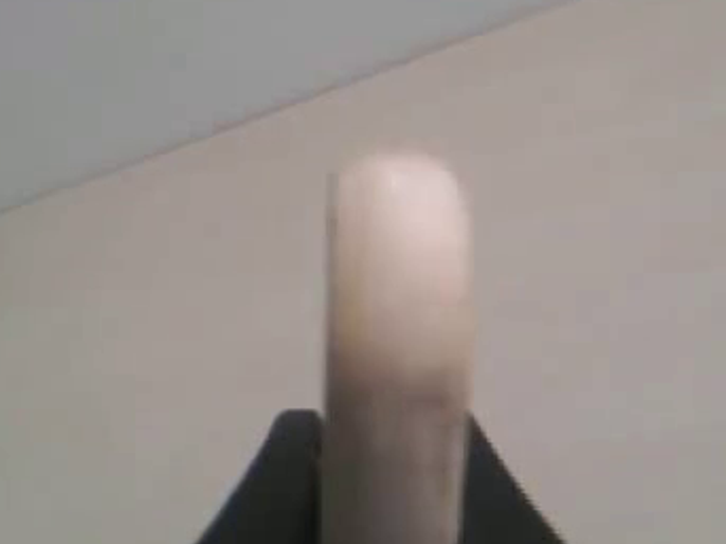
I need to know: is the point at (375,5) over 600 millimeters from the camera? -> no
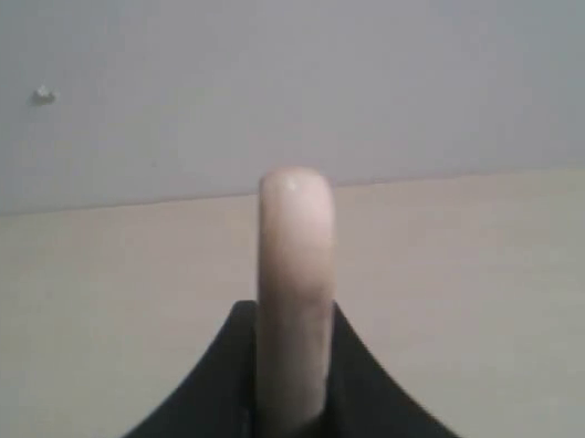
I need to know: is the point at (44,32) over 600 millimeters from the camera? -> no
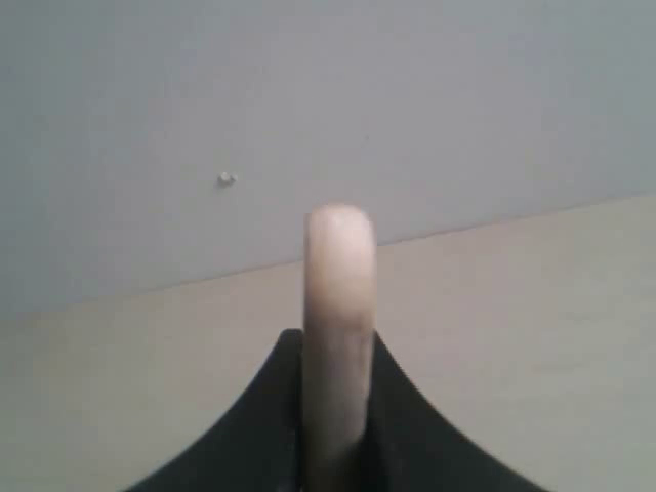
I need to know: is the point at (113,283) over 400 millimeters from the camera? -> yes
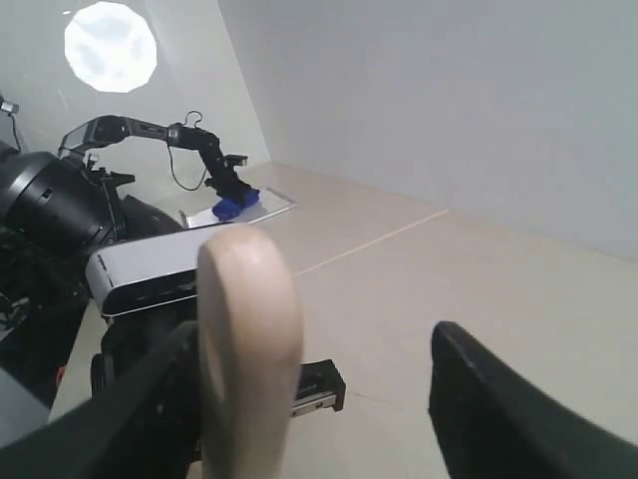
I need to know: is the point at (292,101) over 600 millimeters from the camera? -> yes
